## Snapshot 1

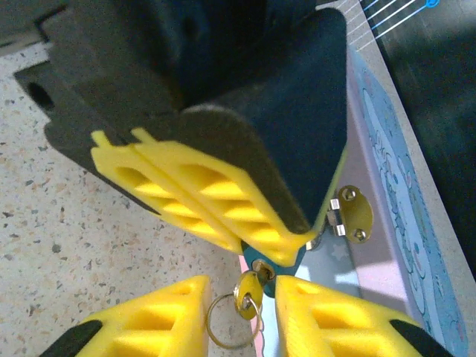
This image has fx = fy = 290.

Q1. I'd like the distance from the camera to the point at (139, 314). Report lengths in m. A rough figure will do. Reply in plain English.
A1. The estimated depth of the point at (139, 314) from the camera is 0.07 m.

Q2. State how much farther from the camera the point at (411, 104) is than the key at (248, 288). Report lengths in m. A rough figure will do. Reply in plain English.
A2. Subtracting the depth of the key at (248, 288) from that of the point at (411, 104) gives 0.39 m.

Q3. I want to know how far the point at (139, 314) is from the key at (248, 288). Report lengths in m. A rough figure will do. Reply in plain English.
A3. Measured in 3D, the distance from the point at (139, 314) to the key at (248, 288) is 0.03 m.

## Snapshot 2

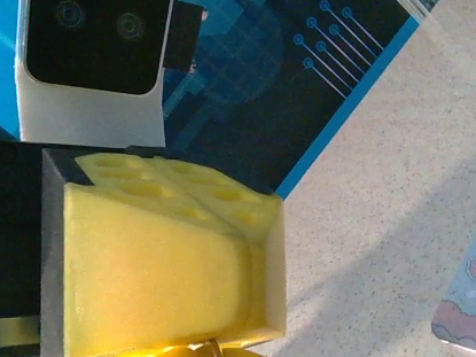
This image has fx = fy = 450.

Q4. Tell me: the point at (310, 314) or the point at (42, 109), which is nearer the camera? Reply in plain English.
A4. Comparing the point at (310, 314) and the point at (42, 109), the smaller distance from the camera belongs to the point at (42, 109).

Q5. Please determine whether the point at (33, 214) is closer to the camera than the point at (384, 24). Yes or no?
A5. Yes.

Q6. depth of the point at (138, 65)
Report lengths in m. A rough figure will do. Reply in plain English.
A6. The z-distance from the camera to the point at (138, 65) is 0.14 m.

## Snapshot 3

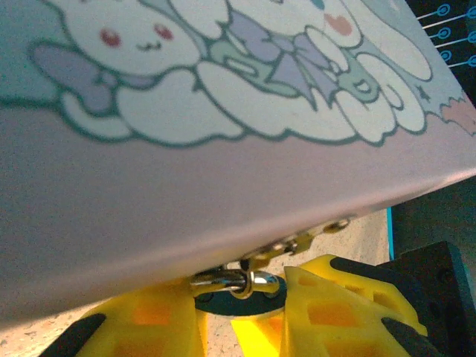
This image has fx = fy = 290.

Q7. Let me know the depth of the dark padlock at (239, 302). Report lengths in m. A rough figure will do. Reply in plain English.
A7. The z-distance from the camera to the dark padlock at (239, 302) is 0.08 m.

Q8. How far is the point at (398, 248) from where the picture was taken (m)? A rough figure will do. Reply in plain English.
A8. In camera coordinates, the point at (398, 248) has a depth of 0.58 m.

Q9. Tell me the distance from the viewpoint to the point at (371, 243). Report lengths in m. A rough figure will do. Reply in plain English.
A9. From where the picture was taken, the point at (371, 243) is about 0.46 m away.

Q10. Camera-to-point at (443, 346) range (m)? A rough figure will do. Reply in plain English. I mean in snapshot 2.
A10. The point at (443, 346) has a depth from the camera of 0.35 m.

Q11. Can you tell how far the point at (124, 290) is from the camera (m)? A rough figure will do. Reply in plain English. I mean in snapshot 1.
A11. From where the picture was taken, the point at (124, 290) is about 0.14 m away.

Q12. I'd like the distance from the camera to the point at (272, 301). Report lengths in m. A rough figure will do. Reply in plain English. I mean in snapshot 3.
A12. Relative to the camera, the point at (272, 301) sits at a depth of 0.07 m.

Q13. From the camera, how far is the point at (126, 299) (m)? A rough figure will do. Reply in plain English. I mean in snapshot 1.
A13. The image puts the point at (126, 299) at a depth of 0.14 m.

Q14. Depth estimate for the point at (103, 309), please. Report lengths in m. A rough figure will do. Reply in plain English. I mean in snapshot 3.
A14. Looking through the camera, the point at (103, 309) is about 0.06 m away.

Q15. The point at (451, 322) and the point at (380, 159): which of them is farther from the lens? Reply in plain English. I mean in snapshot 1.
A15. Of the two, the point at (451, 322) and the point at (380, 159), the farther is the point at (451, 322).

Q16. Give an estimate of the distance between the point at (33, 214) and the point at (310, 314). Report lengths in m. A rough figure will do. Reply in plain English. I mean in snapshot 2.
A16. Going straight from the point at (33, 214) to the point at (310, 314) covers 0.42 m.

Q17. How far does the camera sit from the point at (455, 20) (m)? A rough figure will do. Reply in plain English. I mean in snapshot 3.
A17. The point at (455, 20) sits 0.47 m from the camera.

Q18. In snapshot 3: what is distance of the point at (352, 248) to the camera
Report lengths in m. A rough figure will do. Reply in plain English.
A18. From where the picture was taken, the point at (352, 248) is about 0.39 m away.

